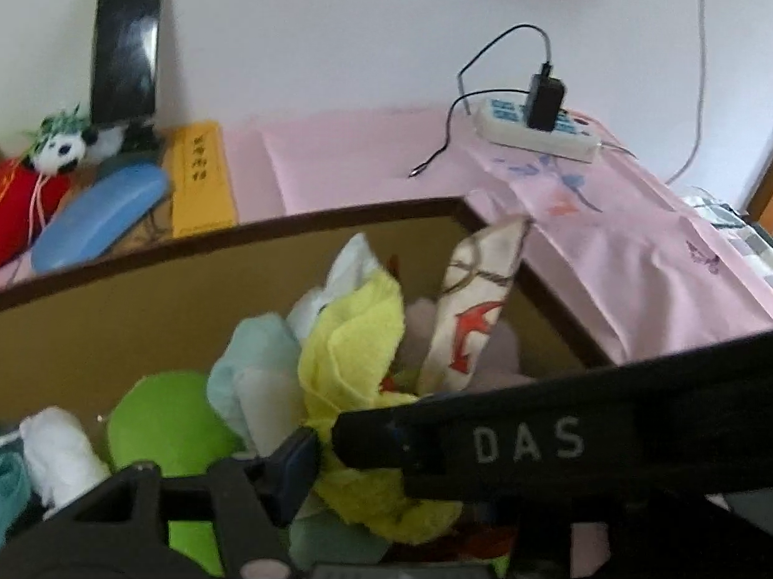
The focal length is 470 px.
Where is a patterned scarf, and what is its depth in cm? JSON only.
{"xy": [472, 308], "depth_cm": 20.2}
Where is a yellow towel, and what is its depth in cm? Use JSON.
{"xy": [354, 346], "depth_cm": 16.9}
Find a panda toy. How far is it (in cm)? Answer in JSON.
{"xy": [68, 143], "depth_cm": 33.4}
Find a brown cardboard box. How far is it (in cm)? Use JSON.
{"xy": [77, 308], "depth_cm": 17.7}
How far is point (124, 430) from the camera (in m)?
0.17
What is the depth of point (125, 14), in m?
0.32
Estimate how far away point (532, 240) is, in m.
0.41
